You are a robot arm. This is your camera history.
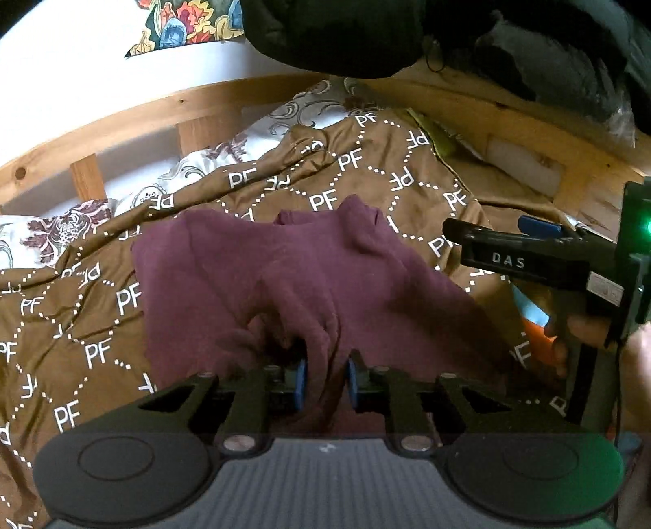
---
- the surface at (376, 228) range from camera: 29 cm
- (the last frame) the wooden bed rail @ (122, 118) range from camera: 32 cm
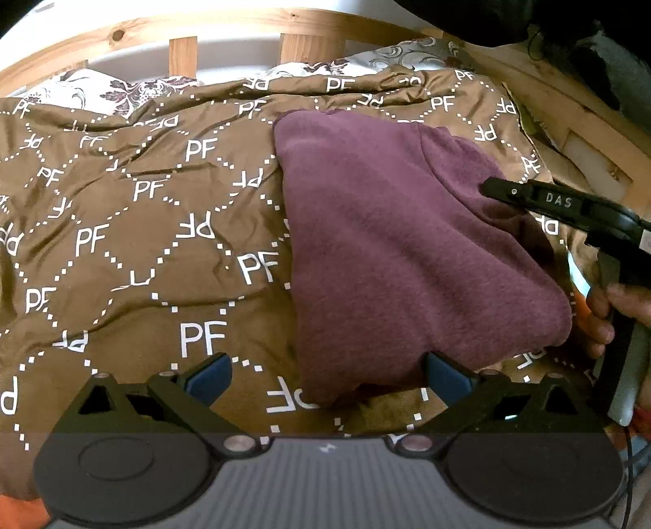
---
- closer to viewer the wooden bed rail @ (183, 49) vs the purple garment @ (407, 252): the purple garment
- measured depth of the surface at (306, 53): 42 cm
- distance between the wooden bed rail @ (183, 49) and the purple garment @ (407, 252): 47 cm
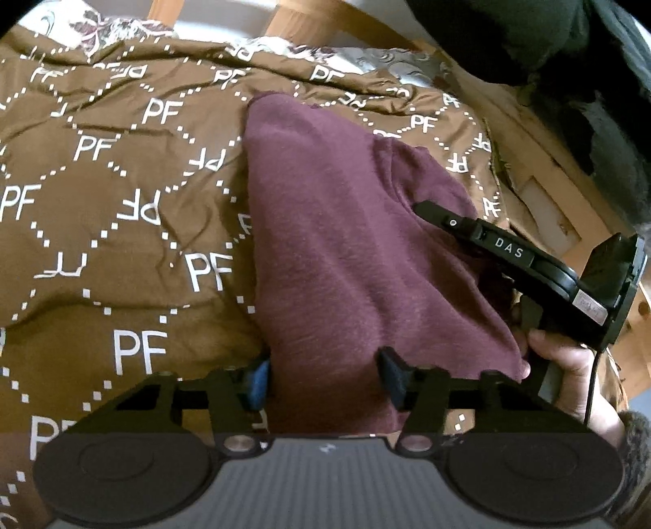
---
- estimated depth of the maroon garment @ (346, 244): 16 cm
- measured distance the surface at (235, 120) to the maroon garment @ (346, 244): 17 cm
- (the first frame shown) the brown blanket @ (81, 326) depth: 23 cm
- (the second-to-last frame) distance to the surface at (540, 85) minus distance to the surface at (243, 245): 12 cm
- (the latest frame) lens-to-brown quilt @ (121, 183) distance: 16 cm
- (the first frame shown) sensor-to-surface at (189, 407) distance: 7 cm
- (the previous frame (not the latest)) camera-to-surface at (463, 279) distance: 15 cm
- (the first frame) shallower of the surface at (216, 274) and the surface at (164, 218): the surface at (216, 274)
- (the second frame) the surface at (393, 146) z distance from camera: 26 cm
